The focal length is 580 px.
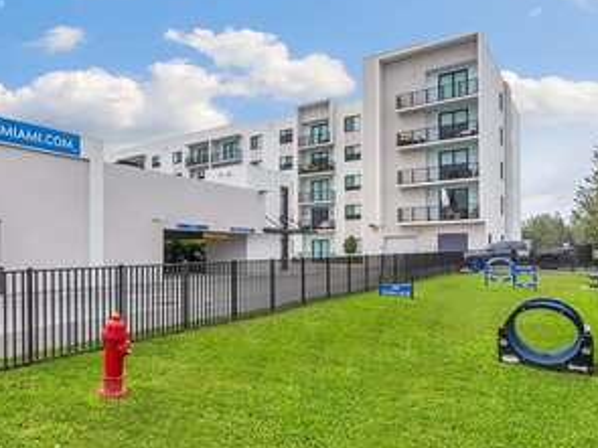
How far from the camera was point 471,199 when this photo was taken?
44713 millimetres

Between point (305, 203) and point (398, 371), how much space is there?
48188 millimetres

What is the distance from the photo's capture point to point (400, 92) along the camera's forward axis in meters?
48.3

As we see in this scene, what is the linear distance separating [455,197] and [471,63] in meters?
9.37

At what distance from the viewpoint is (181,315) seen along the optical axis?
10203 mm

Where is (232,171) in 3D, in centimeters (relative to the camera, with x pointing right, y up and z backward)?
(-430, 321, -3600)

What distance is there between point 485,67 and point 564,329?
1414 inches

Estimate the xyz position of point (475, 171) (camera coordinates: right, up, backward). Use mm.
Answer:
(11534, 3494, -44451)

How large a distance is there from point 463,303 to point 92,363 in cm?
1244

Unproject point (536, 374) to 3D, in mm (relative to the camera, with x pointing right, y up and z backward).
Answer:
(2841, -1904, -8051)

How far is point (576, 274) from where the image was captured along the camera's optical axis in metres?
36.1

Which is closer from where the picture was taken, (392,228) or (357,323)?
(357,323)

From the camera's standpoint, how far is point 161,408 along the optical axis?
548 cm

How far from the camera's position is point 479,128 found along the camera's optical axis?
44.1 m

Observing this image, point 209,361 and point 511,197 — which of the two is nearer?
point 209,361

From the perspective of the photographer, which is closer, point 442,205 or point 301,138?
point 442,205

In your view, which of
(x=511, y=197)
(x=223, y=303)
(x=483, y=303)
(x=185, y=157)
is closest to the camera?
(x=223, y=303)

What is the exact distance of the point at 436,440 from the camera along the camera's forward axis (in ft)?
16.7

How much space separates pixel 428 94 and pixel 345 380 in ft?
138

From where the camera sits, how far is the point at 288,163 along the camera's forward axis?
5688 centimetres

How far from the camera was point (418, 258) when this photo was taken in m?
27.6

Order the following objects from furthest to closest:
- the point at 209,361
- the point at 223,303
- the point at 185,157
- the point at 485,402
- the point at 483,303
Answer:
the point at 185,157, the point at 483,303, the point at 223,303, the point at 209,361, the point at 485,402

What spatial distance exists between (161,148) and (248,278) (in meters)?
54.6
